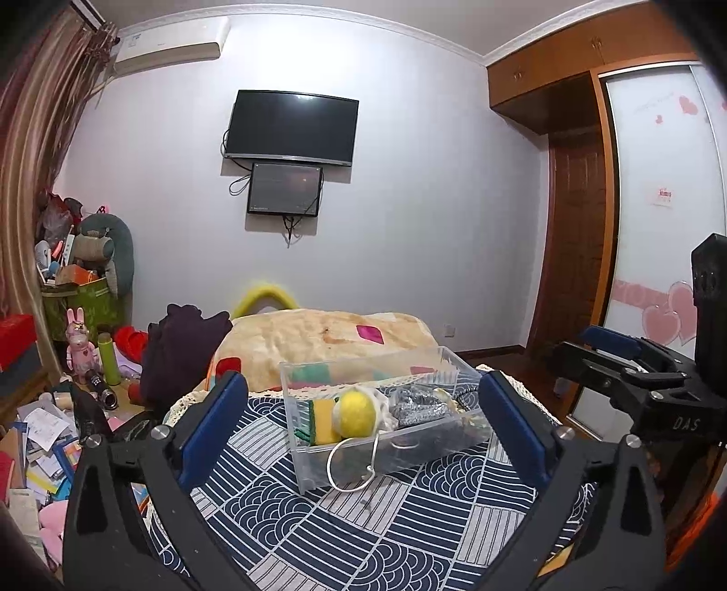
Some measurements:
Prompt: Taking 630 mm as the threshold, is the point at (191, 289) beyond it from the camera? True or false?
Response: true

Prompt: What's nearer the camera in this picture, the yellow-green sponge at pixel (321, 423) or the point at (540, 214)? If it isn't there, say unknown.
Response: the yellow-green sponge at pixel (321, 423)

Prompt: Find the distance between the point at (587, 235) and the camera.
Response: 1571 mm

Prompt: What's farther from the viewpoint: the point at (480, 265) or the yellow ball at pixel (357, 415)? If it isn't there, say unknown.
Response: the point at (480, 265)

